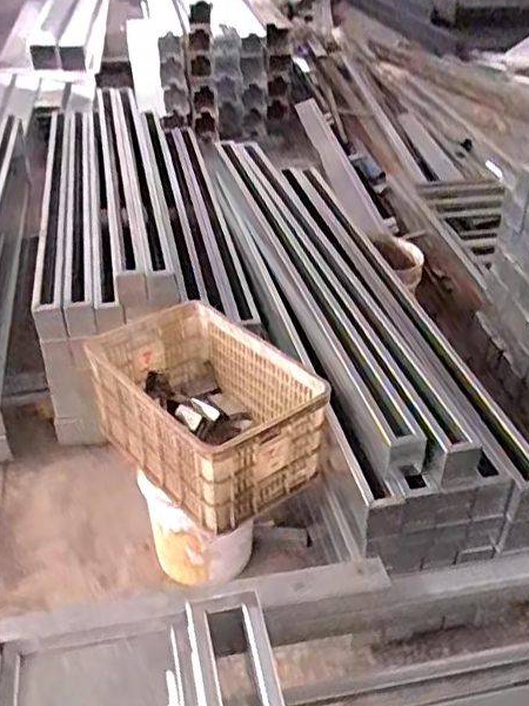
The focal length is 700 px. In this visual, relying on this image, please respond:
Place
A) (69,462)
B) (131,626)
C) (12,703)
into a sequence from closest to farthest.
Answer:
(12,703)
(131,626)
(69,462)

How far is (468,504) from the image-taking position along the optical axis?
1.509 m

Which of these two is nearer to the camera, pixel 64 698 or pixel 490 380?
pixel 64 698

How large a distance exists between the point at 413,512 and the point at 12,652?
955 millimetres

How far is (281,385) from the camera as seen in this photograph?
1.790m

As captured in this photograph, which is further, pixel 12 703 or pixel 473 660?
pixel 473 660

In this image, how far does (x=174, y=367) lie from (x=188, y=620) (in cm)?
125.7

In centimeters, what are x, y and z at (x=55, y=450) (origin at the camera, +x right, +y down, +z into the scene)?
(-73.8, 34.7, 245.0)

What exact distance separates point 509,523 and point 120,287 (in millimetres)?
1337

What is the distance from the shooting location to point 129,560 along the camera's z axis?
2.152 meters

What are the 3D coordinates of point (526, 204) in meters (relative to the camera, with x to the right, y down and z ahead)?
(0.912, -0.512, 2.482)

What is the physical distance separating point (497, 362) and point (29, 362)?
176.9 cm

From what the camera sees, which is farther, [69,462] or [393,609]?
[69,462]

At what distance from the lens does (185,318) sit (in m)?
1.985

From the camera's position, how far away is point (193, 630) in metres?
0.750

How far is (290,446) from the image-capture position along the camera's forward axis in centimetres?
161.0

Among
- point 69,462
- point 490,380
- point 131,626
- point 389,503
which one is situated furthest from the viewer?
point 490,380

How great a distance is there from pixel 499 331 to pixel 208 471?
5.349ft

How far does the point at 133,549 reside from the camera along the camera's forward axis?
7.128 feet

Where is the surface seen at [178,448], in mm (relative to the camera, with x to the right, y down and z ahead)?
(-189, 209, 1515)

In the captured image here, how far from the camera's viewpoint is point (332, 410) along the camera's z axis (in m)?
1.615

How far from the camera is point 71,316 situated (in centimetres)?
212.6

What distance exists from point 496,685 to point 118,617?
1.505ft
